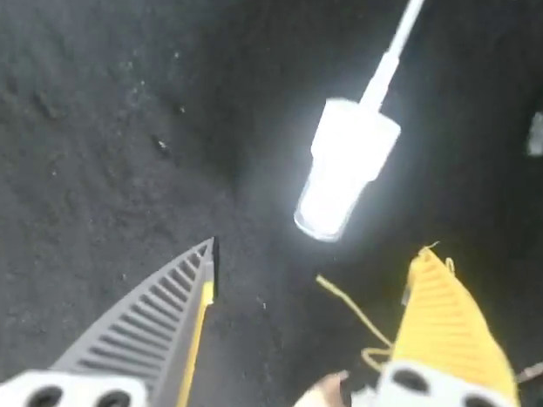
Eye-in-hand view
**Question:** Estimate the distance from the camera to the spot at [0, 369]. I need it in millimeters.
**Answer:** The spot at [0, 369] lies at roughly 192 millimeters from the camera.

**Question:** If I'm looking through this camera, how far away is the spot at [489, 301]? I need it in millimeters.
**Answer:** In this image, the depth of the spot at [489, 301] is roughly 159 millimeters.

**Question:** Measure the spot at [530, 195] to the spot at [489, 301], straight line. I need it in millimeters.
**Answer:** The spot at [489, 301] lies at a distance from the spot at [530, 195] of about 45 millimeters.

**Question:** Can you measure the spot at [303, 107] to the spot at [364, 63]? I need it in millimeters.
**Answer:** The distance of the spot at [303, 107] from the spot at [364, 63] is about 26 millimeters.

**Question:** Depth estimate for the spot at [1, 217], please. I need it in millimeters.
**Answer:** The distance between the lens and the spot at [1, 217] is 169 millimeters.

